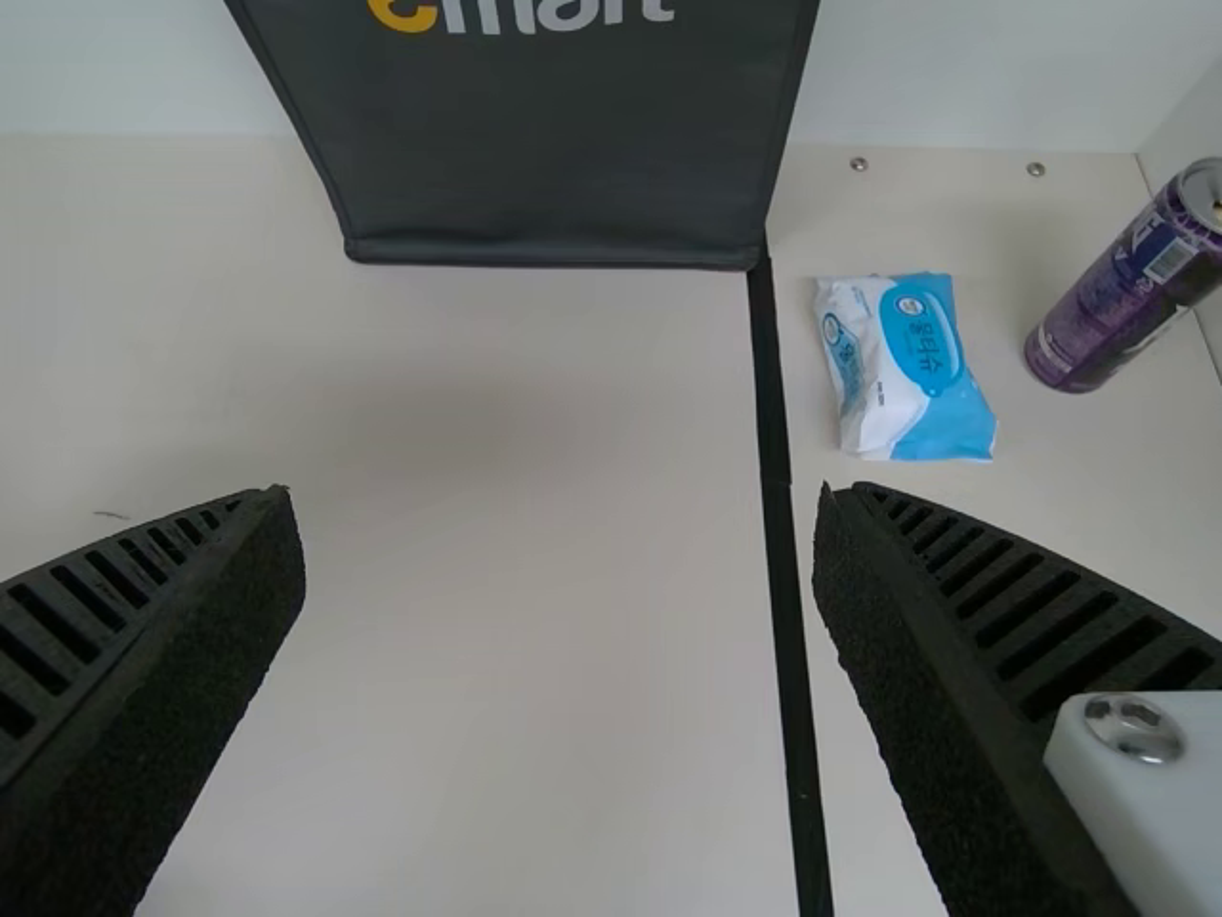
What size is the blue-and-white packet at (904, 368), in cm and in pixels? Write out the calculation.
True size ≈ 11.8 cm
Endpoints: (887, 278), (923, 460)
Size in the image = sqrt((923 - 887)^2 + (460 - 278)^2) = 186 px
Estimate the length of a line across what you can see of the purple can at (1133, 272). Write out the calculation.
True size ≈ 5.3 cm
Endpoints: (1107, 248), (1179, 314)
Size in the image = sqrt((1179 - 1107)^2 + (314 - 248)^2) = 98 px
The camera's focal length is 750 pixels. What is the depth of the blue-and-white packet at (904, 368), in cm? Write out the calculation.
Distance = focal length * true size / size in the image = 750 * 11.8 / 186 = 47.6 cm
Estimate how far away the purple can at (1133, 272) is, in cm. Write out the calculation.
Distance = focal length * true size / size in the image = 750 * 5.3 / 98 = 40.6 cm
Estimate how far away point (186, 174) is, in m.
0.575
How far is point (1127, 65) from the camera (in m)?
0.534
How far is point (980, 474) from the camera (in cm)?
47.6
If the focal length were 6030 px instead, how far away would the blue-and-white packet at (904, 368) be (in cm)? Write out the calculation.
Distance = focal length * true size / size in the image = 6030 * 11.8 / 186 = 382.5 cm
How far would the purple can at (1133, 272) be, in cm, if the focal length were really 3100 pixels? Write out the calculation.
Distance = focal length * true size / size in the image = 3100 * 5.3 / 98 = 167.7 cm
